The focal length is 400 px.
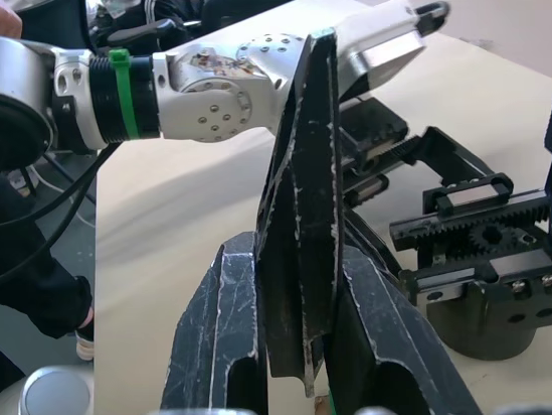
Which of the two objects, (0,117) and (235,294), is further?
(0,117)

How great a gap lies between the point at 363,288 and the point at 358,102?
0.171m

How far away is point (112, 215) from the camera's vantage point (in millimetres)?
342

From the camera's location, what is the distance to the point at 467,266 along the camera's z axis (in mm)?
149

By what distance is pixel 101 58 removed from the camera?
0.246 m

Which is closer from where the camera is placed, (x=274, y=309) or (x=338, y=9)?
(x=274, y=309)

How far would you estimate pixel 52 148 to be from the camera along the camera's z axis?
255 mm

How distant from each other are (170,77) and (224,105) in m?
0.039

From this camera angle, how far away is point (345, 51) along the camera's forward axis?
0.179m

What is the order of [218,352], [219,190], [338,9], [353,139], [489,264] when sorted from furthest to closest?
1. [338,9]
2. [219,190]
3. [353,139]
4. [489,264]
5. [218,352]

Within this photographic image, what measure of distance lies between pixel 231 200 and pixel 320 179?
0.836 feet

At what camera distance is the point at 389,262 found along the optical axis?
19.1cm

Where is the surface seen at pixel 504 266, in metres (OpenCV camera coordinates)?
(0.081, 0.021, 0.143)

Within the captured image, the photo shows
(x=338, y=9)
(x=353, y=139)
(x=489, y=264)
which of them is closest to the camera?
(x=489, y=264)

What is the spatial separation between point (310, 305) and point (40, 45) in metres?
0.266

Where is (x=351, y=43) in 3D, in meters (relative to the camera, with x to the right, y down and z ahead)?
(0.034, -0.073, 0.178)

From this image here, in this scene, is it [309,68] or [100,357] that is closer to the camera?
[309,68]

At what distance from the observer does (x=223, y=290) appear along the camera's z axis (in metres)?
0.067

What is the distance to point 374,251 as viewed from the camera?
7.45 inches

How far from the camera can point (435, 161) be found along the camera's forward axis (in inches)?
8.70

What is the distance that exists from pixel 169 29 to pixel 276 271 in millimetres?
1203

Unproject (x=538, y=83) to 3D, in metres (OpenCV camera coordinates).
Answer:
(0.215, -0.102, 0.327)
